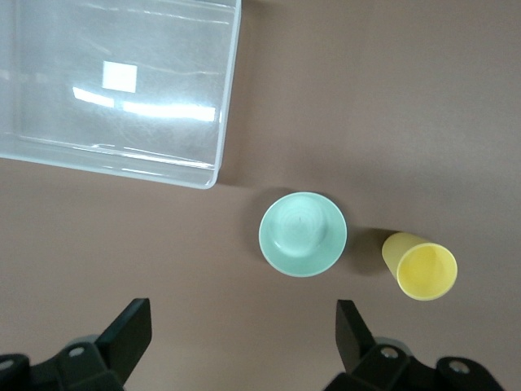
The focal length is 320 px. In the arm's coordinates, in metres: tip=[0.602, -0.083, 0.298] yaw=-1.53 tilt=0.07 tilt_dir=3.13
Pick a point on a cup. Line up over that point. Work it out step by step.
Cup: pixel (424, 268)
Spot straight below the gripper: (256, 210)
Gap right in the image ≈ 0.232 m
Gap up in the image ≈ -0.081 m
Image right, in the arm's axes = (cos(yaw), sin(yaw)) = (cos(-1.53), sin(-1.53)) = (0.041, -0.999)
Image up, in the arm's axes = (-sin(yaw), cos(yaw)) = (0.999, 0.041)
Move = gap right * image right + gap up * image up = 0.232 * (0.041, -0.999) + (-0.081) * (0.999, 0.041) = (-0.071, -0.235) m
New position = tip + move = (0.602, -0.083) + (-0.071, -0.235) = (0.531, -0.318) m
Distance to move = sqrt((-0.071)^2 + (-0.235)^2) = 0.245 m
Lined up to begin with (within 0.02 m)? 0.245 >= 0.02, so no
